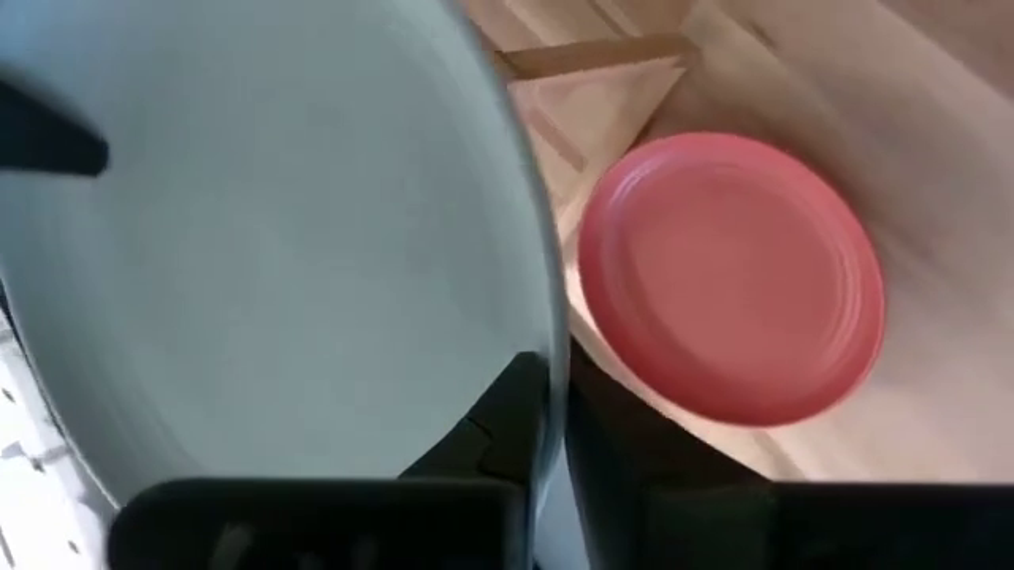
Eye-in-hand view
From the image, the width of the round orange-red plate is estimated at 19.3 centimeters.
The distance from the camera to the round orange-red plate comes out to 33.4 centimeters.
